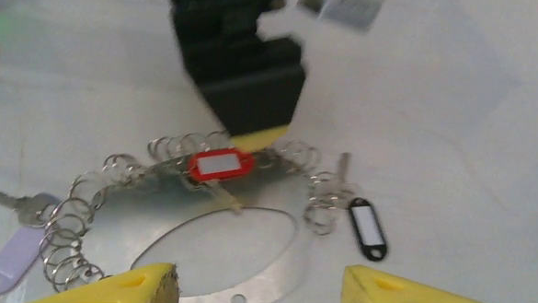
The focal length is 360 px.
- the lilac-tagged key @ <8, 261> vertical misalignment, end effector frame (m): down by 0.083
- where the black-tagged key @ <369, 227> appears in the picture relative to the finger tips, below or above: above
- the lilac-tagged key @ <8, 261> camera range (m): 0.216
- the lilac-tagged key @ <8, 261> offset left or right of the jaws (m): left by 0.151
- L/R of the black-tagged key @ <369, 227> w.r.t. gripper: right
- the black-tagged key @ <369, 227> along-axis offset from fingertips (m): 0.140
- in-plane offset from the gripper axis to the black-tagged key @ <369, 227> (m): right by 0.080 / down by 0.094
